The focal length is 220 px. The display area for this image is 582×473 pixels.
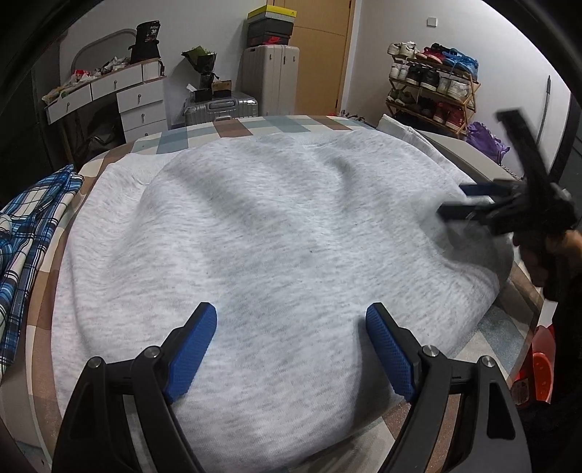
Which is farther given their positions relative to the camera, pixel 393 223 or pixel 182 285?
pixel 393 223

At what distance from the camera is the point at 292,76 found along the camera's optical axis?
4.399 feet

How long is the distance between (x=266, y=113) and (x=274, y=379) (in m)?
1.79

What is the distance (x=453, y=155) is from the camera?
1.161ft

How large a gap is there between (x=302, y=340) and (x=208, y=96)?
1.65m

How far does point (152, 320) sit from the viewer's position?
0.10 meters

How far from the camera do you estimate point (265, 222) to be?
149 mm

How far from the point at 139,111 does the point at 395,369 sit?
179.4 centimetres

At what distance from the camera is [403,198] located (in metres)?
0.17

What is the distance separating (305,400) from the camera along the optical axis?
84 millimetres

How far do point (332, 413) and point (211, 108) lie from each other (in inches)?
58.81

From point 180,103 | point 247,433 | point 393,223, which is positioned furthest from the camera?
point 180,103

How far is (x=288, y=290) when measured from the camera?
117mm

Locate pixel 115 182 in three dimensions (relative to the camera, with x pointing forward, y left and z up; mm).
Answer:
(190, 201, 77)

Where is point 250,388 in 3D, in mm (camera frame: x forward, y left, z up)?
(86, 19, -61)

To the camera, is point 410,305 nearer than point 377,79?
Yes

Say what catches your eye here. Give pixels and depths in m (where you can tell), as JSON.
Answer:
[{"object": "black bag", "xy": [146, 40]}, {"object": "whole table", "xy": [255, 124], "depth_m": 0.446}]

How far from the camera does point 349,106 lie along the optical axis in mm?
2112
